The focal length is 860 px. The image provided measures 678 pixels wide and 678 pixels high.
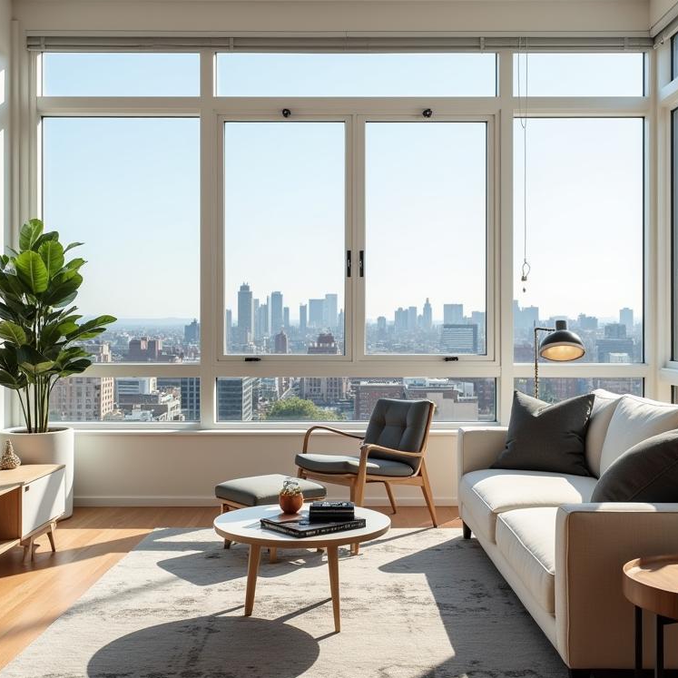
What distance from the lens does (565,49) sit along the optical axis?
19.5 feet

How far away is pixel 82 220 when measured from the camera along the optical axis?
597 centimetres

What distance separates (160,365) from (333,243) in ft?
4.87

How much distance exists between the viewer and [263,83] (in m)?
5.97

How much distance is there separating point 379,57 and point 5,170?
8.78 ft

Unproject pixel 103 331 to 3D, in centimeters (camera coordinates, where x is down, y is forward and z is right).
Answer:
(-5, 544, -150)

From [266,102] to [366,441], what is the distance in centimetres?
244

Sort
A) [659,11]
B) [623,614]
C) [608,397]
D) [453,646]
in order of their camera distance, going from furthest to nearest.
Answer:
[659,11] > [608,397] > [453,646] > [623,614]

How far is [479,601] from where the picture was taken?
3.82 meters

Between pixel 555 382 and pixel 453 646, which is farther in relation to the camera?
pixel 555 382

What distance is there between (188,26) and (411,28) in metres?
1.54

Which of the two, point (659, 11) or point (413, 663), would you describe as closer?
point (413, 663)

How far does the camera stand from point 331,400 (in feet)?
19.9

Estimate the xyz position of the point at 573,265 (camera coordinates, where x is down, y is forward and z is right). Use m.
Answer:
(-0.52, 6.02, 1.64)

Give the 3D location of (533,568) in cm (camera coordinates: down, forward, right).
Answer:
(83, 316, 71)

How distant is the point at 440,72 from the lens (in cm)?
599

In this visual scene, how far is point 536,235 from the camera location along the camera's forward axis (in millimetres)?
6011

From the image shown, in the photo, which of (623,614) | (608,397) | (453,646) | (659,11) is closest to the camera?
(623,614)

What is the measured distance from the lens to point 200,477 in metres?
5.87

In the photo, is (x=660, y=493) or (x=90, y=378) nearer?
(x=660, y=493)

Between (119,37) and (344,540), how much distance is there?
4072 millimetres

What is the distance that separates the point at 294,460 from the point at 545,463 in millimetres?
1828

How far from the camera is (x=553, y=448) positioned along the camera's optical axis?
4547 millimetres
